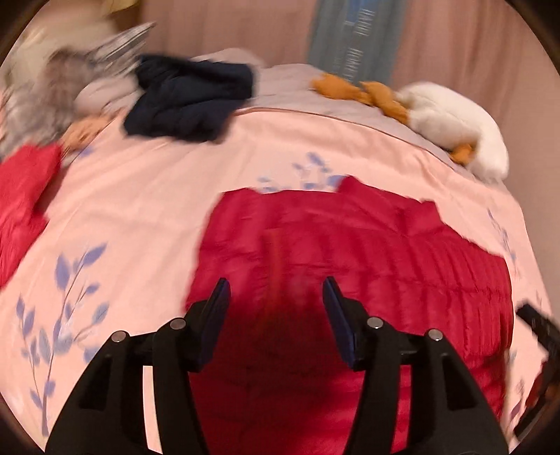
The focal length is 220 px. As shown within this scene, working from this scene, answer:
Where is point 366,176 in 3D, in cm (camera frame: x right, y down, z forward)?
(17.7, -10.2, 39.5)

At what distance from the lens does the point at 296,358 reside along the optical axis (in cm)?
14.7

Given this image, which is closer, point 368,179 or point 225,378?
point 225,378

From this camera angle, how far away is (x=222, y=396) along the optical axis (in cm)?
12.6

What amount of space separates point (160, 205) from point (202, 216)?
0.070 meters

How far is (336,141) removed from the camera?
0.419 meters

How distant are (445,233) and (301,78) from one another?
31.04 inches

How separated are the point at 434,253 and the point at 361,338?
209 millimetres

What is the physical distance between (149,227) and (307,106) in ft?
1.384

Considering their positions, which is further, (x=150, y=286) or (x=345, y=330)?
(x=150, y=286)

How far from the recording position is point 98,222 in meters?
0.233

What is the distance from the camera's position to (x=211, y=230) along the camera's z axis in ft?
0.640

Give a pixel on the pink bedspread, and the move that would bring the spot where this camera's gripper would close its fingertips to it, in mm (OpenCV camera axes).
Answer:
(139,209), offset (-196, -60, 131)

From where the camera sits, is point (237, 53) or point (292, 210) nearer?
point (292, 210)

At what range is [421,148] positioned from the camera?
409 mm

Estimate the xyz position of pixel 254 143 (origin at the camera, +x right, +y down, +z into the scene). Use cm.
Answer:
(-4.7, -17.2, 41.7)

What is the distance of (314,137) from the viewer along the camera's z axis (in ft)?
1.379

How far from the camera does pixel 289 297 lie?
16.6cm
